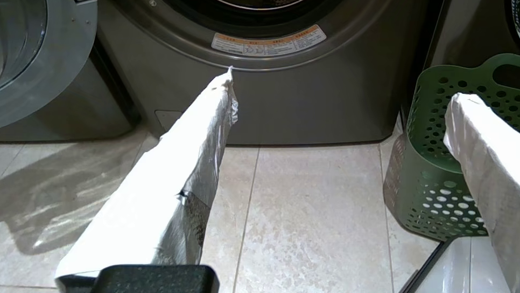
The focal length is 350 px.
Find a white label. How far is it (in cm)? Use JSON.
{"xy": [284, 45], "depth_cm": 75.7}
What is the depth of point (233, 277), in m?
0.767
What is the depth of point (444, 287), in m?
0.518
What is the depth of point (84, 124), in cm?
94.7
